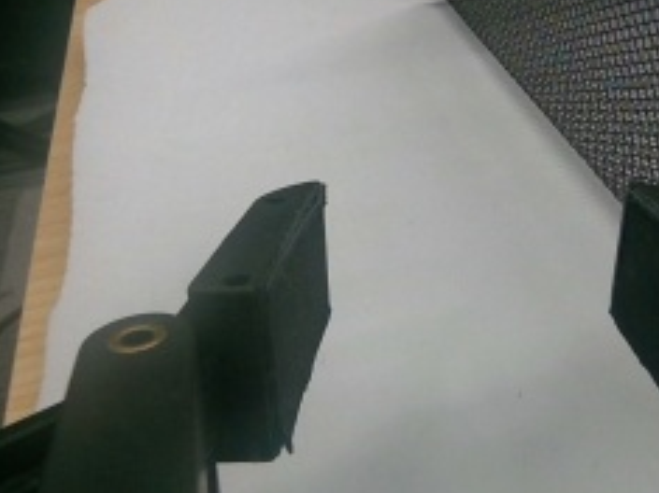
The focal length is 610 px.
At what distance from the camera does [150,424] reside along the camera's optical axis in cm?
6.5

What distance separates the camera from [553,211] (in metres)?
0.216

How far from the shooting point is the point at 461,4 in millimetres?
335

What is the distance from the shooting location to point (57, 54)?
142.9 centimetres

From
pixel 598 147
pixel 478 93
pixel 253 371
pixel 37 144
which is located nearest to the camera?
pixel 253 371

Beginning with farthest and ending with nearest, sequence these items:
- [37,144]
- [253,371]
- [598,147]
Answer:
[37,144], [598,147], [253,371]

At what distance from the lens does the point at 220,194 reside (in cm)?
24.3

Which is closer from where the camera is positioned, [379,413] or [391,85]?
[379,413]

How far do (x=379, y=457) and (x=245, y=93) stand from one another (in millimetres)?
192

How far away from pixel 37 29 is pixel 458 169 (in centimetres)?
139.0

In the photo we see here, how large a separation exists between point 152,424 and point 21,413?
0.508ft

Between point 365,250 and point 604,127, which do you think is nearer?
point 365,250

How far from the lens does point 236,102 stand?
0.290 meters

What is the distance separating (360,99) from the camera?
282mm

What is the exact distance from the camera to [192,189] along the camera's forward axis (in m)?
0.247

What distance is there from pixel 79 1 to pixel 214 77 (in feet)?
0.539

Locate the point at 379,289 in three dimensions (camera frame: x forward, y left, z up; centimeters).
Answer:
(20.0, -1.7, -1.4)

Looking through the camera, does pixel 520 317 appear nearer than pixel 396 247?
Yes

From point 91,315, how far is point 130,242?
0.108 feet

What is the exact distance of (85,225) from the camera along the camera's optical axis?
23.9 cm

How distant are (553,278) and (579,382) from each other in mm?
40

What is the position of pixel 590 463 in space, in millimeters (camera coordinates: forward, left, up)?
(149, -68, -57)

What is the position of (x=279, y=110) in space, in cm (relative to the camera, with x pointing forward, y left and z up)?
(28.2, 2.1, 6.1)
